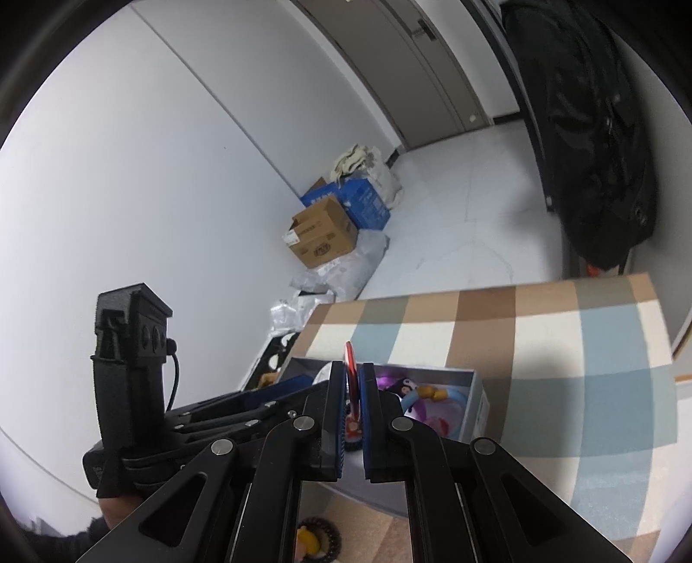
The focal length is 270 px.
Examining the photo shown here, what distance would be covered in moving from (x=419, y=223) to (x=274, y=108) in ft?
3.488

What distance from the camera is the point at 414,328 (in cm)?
28.0

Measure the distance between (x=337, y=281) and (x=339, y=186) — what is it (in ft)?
1.580

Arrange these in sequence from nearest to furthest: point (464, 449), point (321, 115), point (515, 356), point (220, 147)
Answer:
point (464, 449), point (515, 356), point (220, 147), point (321, 115)

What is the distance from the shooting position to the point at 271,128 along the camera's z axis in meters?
1.185

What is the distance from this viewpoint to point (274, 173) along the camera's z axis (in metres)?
1.203

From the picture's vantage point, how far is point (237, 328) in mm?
1035

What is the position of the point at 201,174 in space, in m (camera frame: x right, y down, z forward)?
(-0.642, -0.533, 0.905)

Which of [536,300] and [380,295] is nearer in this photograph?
[536,300]

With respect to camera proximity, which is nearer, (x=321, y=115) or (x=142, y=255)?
(x=142, y=255)

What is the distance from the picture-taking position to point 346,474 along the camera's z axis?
0.198m

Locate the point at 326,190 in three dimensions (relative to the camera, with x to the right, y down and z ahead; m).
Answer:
(-0.132, -0.543, 1.232)

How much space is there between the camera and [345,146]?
1663mm

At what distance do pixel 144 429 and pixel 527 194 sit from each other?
4.340 feet

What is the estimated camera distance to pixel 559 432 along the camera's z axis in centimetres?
12.7

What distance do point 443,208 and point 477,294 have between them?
1.105 metres

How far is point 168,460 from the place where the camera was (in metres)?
0.083
